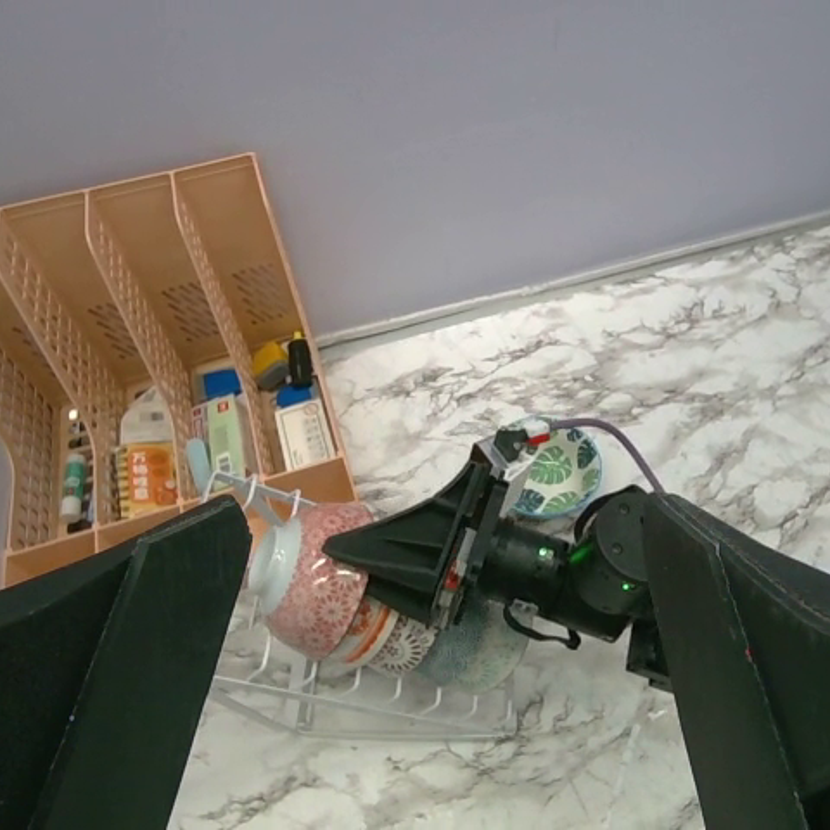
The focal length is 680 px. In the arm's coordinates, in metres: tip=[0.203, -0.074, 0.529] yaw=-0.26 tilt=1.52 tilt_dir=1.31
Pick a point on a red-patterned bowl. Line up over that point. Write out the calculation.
Red-patterned bowl: pixel (306, 580)
Going straight down, the gripper lands at: (489, 820)
Gap right in the image ≈ -0.114 m
Gap up in the image ≈ 0.114 m
Image right, in the arm's axes = (cos(yaw), sin(yaw)) = (cos(-0.26), sin(-0.26)) = (0.966, -0.257)
Image up, in the arm's axes = (-sin(yaw), cos(yaw)) = (0.257, 0.966)
Move = gap right × image right + gap up × image up = -0.114 × (0.966, -0.257) + 0.114 × (0.257, 0.966) = (-0.081, 0.139) m
Target = tip + move = (0.203, -0.074) + (-0.081, 0.139) = (0.122, 0.065) m
Length of the move = √((-0.081)² + 0.139²) = 0.161 m
Lined up before moving (within 0.02 m)? 0.161 ≥ 0.02, so no
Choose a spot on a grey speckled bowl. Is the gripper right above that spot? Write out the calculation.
Grey speckled bowl: pixel (479, 654)
Going straight down, the gripper lands at: (489, 820)
Gap right in the image ≈ -0.004 m
Gap up in the image ≈ 0.099 m
Image right, in the arm's axes = (cos(yaw), sin(yaw)) = (cos(-0.26), sin(-0.26)) = (0.966, -0.257)
Image up, in the arm's axes = (-sin(yaw), cos(yaw)) = (0.257, 0.966)
Move = gap right × image right + gap up × image up = -0.004 × (0.966, -0.257) + 0.099 × (0.257, 0.966) = (0.022, 0.097) m
Target = tip + move = (0.203, -0.074) + (0.022, 0.097) = (0.225, 0.023) m
Length of the move = √(0.022² + 0.097²) = 0.099 m
Lined up (within 0.02 m)? 0.099 ≥ 0.02, so no
